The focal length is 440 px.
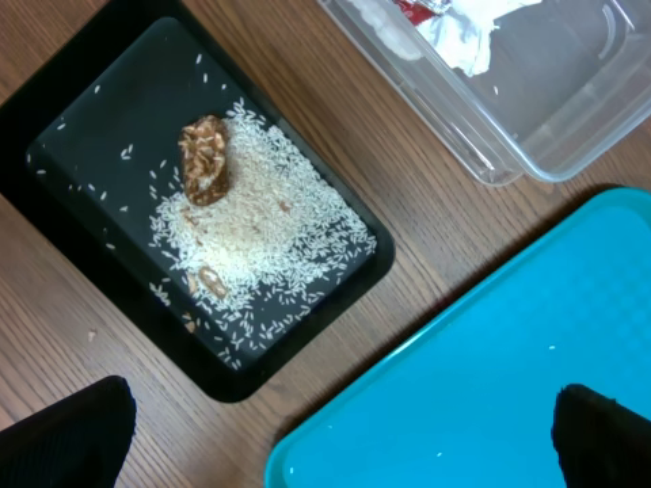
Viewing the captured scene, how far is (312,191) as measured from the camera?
0.35 meters

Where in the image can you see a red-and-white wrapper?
(421,11)

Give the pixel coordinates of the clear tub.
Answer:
(589,100)

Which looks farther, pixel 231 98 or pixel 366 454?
pixel 366 454

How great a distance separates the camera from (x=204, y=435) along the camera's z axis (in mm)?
381

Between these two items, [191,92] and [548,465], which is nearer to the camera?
[191,92]

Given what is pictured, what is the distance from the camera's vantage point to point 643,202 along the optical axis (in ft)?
1.15

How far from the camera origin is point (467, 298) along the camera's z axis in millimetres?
357

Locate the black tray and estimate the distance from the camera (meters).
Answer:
(33,122), 0.350 meters

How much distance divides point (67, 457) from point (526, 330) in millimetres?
367

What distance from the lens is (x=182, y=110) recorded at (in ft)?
1.15

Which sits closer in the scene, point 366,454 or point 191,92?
point 191,92

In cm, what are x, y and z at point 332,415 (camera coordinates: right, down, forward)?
(0.7, 14.6, 37.4)

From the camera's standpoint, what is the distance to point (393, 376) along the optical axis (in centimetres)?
37.1

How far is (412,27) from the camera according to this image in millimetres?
305

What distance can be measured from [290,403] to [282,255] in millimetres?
128

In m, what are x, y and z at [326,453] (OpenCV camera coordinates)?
(0.001, 0.182, 0.380)

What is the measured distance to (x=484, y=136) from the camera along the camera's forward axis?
1.123ft

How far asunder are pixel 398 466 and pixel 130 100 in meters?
0.38

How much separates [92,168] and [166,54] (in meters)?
0.11

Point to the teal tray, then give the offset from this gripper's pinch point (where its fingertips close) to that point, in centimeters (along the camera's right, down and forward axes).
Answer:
(562, 338), offset (20.2, 4.8, 27.5)
